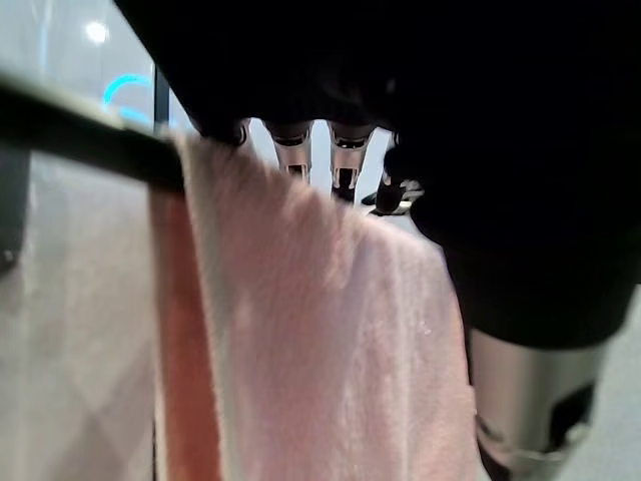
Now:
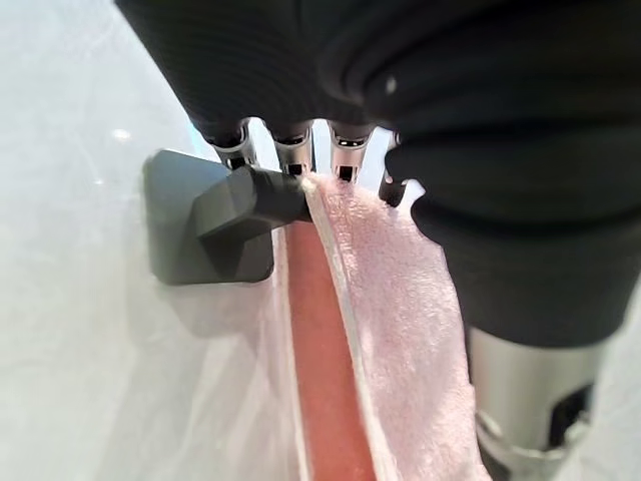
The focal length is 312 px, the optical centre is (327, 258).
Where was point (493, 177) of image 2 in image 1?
on the gripper
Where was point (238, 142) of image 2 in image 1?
on the gripper
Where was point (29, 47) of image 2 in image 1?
out of view
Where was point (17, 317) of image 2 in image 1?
out of view
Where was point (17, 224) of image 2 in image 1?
out of view
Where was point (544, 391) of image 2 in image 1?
on the gripper
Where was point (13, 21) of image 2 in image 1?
out of view
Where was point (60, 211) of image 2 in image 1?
out of view
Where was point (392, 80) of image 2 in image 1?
on the gripper
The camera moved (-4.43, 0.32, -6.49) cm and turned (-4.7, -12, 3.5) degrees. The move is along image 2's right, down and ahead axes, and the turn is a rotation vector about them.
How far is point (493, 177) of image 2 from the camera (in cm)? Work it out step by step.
Same point in image 1: it moves with the camera, so can't triangulate
Depth ≈ 4.9 cm
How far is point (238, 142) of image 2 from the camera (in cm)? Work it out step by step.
Same point in image 1: it moves with the camera, so can't triangulate
Depth ≈ 13.8 cm
